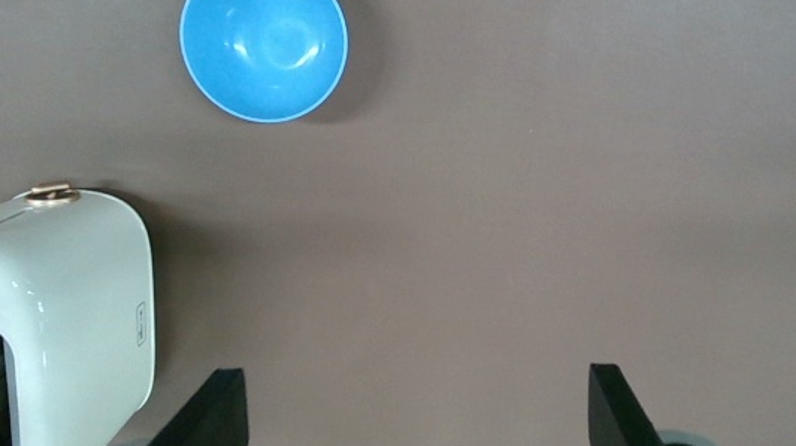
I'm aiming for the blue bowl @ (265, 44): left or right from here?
Easy: left.
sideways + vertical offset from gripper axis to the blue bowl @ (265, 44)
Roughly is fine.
Go 16 cm left and 13 cm up.
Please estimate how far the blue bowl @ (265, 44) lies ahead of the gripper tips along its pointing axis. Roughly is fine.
Something like 36 cm.
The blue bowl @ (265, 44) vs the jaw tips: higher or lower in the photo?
The blue bowl @ (265, 44) is higher in the photo.
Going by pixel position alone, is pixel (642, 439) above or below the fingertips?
Pixel (642, 439) appears below the fingertips in the picture.
